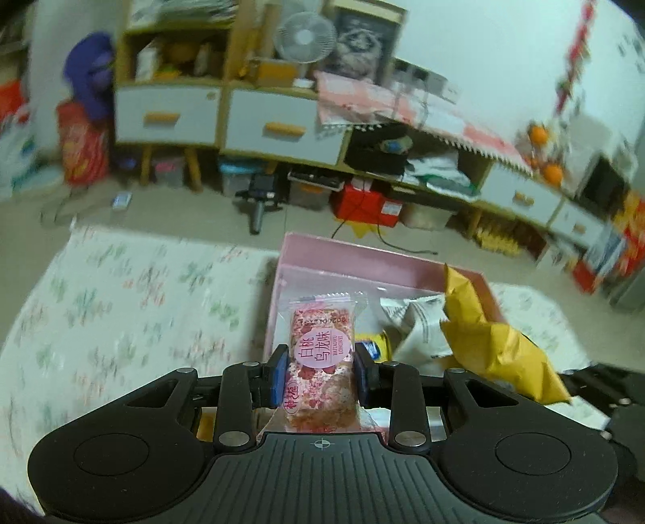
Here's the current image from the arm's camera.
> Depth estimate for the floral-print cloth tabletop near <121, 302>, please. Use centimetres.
24.5 cm
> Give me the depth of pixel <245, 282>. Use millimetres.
304 mm
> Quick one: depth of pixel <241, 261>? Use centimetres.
32.4 cm
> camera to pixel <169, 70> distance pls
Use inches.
27.1 in
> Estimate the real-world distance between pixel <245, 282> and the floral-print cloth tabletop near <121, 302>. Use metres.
0.132 m
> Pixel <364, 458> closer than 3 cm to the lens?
no
